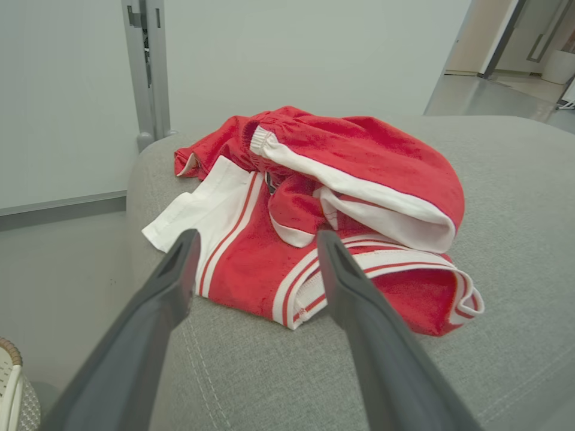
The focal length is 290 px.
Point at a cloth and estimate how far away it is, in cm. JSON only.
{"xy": [303, 172], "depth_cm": 22.6}
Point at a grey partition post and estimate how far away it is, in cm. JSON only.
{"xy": [141, 88], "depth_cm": 66.5}
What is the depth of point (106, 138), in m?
0.698
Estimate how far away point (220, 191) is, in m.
0.327
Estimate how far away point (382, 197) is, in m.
0.199
